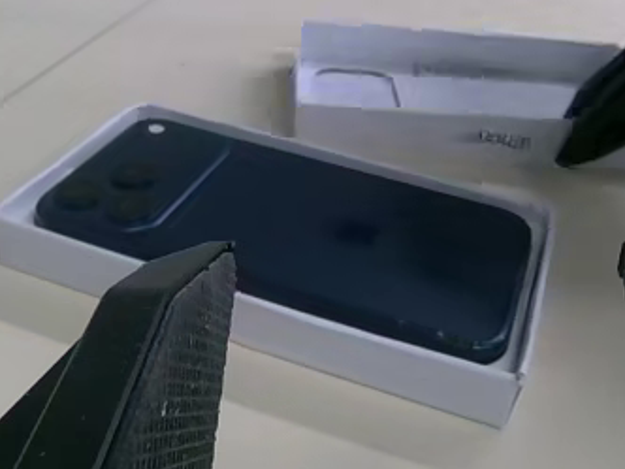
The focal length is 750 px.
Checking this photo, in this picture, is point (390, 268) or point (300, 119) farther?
point (300, 119)

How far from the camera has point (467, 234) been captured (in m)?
0.26

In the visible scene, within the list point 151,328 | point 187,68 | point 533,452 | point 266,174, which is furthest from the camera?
point 187,68

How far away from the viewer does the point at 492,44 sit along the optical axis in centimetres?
39.7

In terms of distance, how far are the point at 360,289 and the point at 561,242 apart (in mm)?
103

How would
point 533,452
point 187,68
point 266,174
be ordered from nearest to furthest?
point 533,452, point 266,174, point 187,68

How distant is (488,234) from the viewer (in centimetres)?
26.3

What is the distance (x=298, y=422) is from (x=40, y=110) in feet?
0.68

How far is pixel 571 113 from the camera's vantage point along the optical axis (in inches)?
12.92

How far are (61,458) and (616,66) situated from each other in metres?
0.31

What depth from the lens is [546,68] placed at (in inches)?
15.65

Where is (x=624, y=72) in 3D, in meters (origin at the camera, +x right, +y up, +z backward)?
(0.135, 0.070, -0.308)

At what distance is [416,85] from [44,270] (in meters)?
0.22

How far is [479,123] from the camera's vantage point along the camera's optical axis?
12.86 inches

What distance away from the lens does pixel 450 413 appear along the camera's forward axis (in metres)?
0.22

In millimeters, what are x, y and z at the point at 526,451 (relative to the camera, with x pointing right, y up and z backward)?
(60, -61, -207)

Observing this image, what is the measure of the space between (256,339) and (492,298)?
7.5cm

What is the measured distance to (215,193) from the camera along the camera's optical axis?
269mm

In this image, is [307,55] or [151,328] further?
[307,55]

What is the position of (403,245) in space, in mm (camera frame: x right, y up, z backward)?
(32, -4, -254)

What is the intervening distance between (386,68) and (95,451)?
0.36 metres

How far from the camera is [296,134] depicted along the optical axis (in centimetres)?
34.1

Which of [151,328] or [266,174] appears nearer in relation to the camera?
[151,328]
